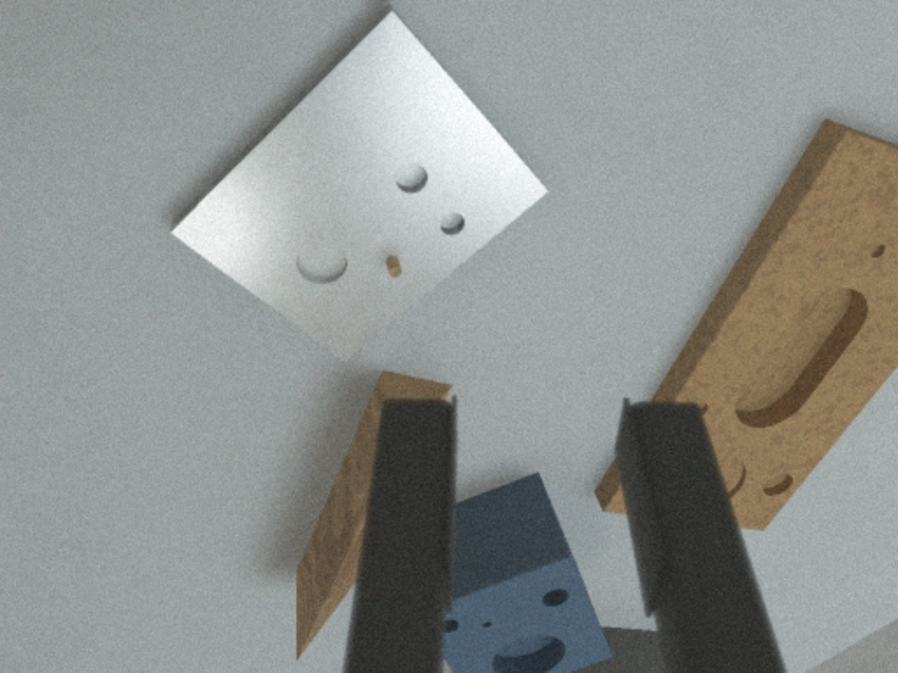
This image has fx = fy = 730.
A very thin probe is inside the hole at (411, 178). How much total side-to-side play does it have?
1.1 centimeters

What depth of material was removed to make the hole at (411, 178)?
0.6 centimeters

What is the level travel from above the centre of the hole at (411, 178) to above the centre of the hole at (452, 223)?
2.3 centimeters

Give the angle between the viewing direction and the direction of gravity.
36°

